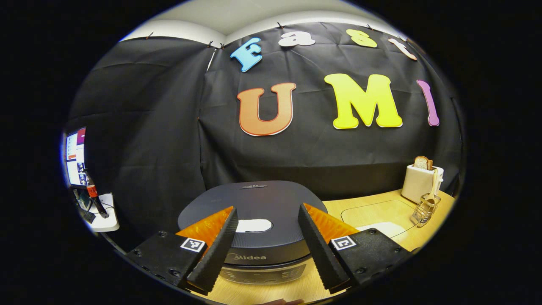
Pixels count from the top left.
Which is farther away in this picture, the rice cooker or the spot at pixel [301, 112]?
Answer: The spot at pixel [301, 112] is the more distant one.
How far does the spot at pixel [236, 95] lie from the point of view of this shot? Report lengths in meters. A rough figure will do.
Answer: Looks like 0.60 m.
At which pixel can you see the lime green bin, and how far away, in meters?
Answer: There isn't a lime green bin in this view.
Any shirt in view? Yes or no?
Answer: no
